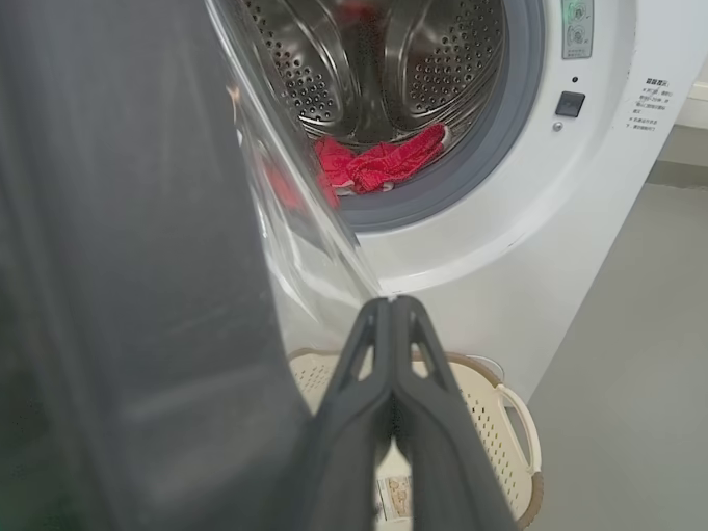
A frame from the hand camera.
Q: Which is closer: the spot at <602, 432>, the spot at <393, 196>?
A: spot at <393, 196>
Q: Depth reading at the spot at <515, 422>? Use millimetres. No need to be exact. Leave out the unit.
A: 593
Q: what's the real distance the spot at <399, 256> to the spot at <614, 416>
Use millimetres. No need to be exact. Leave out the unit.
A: 476
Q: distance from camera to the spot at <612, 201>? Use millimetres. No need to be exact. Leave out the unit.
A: 489
